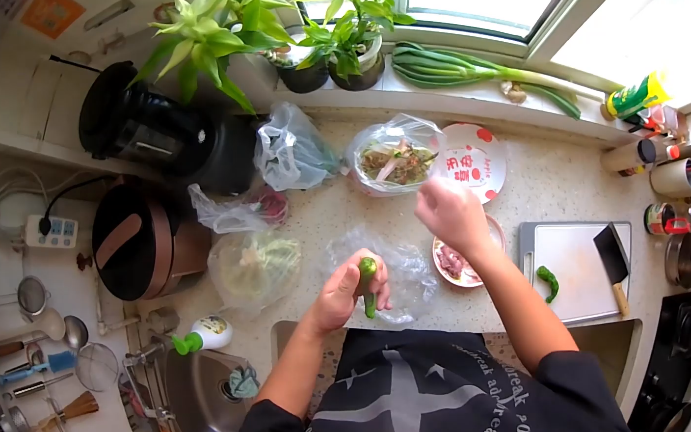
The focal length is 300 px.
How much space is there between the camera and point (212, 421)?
3.079ft

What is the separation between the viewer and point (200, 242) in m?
0.70

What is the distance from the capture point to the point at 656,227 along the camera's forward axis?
55.4 centimetres

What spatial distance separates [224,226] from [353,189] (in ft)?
1.07

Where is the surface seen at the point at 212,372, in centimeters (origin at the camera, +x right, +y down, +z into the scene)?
(-53.8, 60.2, 99.3)

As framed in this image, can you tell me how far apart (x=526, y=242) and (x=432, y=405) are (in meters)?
0.54

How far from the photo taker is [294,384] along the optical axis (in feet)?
1.27

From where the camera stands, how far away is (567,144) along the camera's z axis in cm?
67.8

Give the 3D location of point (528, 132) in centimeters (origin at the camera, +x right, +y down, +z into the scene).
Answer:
(46.9, -22.0, 65.9)

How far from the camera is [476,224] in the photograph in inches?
15.18

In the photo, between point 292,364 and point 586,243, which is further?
point 586,243

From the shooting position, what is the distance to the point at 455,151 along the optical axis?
705 mm

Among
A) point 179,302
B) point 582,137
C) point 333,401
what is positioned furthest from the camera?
point 179,302

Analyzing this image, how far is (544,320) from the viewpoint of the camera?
12.90 inches

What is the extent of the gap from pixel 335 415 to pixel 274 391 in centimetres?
11.4

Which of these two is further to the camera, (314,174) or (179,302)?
(179,302)

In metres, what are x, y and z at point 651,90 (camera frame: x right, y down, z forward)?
(0.585, -0.252, 0.318)

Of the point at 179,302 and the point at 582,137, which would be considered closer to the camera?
the point at 582,137

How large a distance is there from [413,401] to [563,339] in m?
0.23

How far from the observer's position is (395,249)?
27.86 inches

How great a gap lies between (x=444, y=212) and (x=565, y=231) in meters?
0.52

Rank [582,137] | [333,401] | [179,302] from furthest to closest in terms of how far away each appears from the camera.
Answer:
[179,302], [582,137], [333,401]

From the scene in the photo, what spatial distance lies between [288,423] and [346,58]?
566 mm
